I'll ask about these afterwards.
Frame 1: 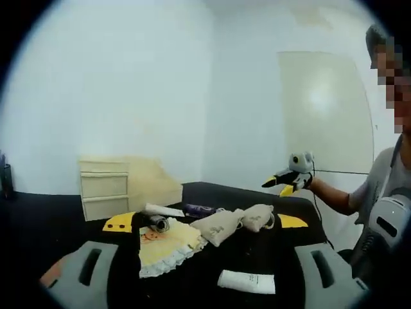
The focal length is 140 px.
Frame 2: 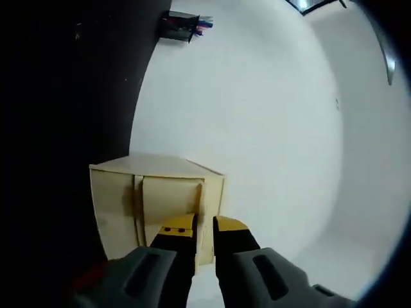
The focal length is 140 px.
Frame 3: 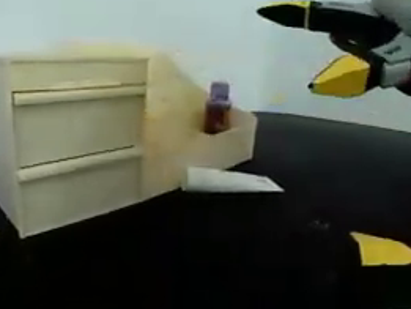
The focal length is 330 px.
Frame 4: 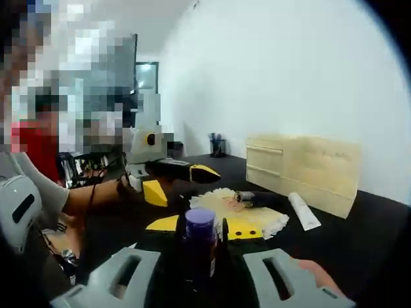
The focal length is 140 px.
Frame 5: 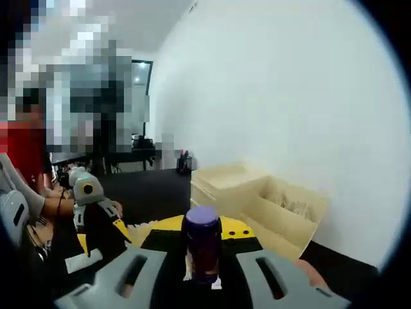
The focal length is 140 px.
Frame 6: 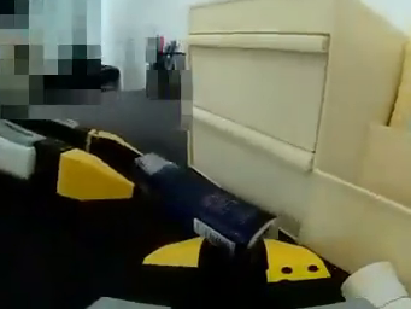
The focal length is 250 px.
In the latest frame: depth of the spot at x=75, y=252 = 134 mm
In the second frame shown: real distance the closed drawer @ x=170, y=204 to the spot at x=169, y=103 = 278 mm
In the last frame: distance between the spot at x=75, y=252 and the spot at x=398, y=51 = 272 mm
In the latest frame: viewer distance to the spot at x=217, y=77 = 175 mm
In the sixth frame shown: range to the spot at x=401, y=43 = 148 mm
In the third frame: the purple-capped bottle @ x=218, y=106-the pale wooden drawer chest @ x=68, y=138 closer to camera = the pale wooden drawer chest
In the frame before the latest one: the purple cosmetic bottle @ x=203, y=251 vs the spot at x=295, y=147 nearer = the purple cosmetic bottle @ x=203, y=251
